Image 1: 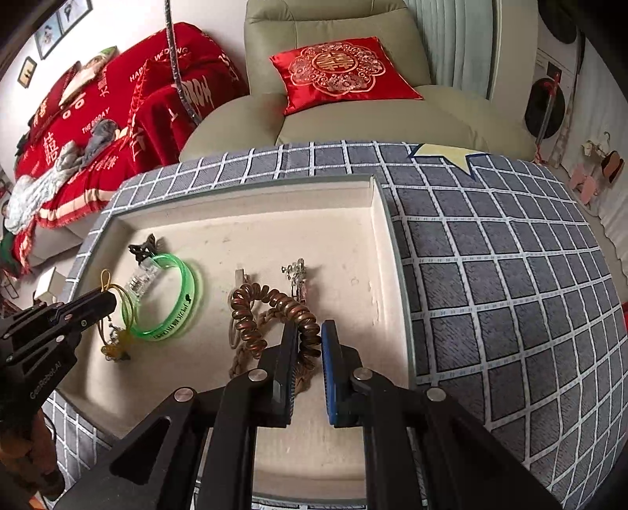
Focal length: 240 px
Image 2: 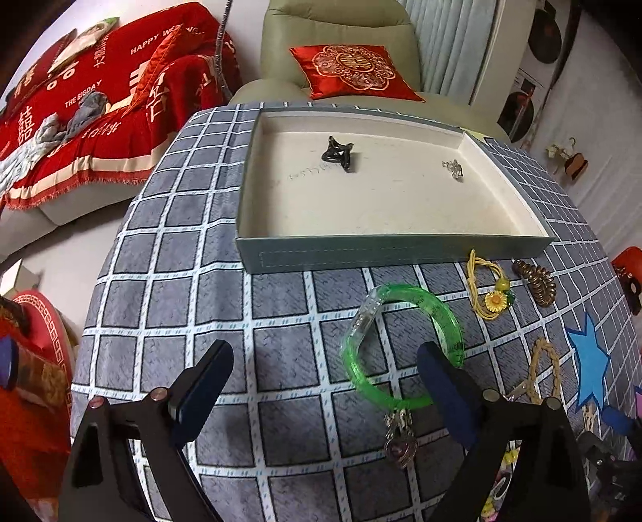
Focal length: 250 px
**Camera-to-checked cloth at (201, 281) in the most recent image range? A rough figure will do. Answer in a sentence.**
The depth is 15 cm.

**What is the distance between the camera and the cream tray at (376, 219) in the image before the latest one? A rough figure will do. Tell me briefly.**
Looks like 18 cm.

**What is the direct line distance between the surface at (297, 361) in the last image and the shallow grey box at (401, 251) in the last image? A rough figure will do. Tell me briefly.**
Best guess: 9 cm.

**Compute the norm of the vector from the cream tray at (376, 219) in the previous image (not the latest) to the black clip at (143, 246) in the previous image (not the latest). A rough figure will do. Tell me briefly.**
Close to 21 cm.

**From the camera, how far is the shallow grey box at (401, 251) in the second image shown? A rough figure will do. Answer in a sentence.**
That's 15 cm.

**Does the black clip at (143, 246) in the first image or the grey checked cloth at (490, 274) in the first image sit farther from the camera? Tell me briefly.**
Looks like the black clip.

